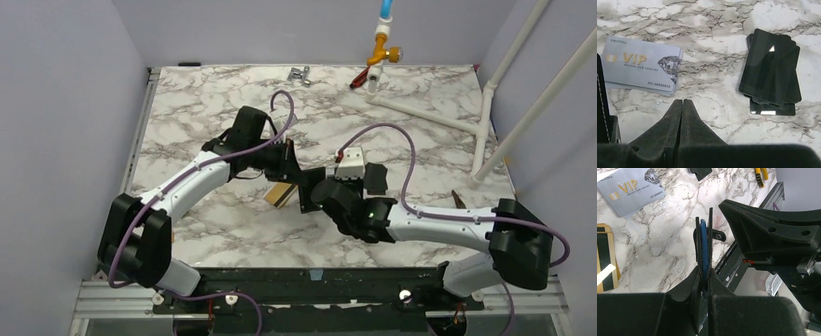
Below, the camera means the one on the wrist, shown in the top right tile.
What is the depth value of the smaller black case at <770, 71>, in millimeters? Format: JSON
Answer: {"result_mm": 276}
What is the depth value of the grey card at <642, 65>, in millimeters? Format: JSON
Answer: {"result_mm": 266}
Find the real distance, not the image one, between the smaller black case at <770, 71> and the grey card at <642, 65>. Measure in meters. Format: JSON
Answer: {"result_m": 0.150}
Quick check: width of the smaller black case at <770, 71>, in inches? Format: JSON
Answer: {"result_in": 2.6}
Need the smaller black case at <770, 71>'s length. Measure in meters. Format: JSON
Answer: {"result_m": 0.098}
